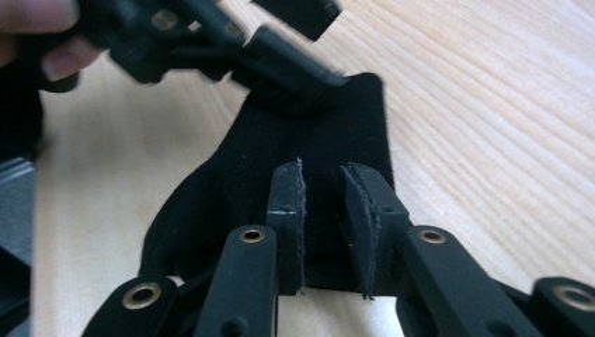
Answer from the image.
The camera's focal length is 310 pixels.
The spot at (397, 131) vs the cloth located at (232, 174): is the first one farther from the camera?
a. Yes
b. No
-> a
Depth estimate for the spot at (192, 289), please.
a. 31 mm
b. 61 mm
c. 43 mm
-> b
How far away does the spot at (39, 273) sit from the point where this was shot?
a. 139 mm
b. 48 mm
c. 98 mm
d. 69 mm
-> a
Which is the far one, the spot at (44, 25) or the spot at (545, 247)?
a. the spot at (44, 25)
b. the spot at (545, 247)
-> b
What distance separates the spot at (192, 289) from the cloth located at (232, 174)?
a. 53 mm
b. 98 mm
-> a
